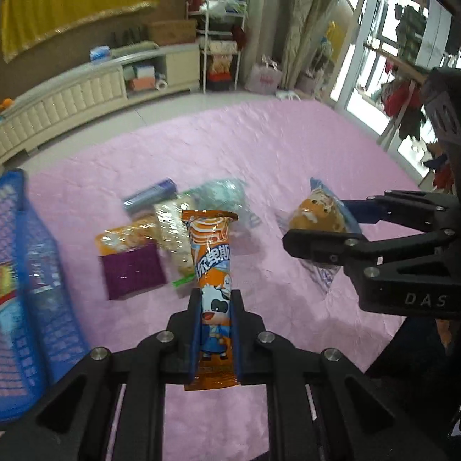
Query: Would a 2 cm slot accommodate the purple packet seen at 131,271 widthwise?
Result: No.
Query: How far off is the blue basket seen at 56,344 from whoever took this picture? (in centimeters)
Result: 14.9 cm.
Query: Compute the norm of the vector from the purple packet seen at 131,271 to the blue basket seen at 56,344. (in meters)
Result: 0.118 m.
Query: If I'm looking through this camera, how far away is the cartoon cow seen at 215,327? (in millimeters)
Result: 88 mm.
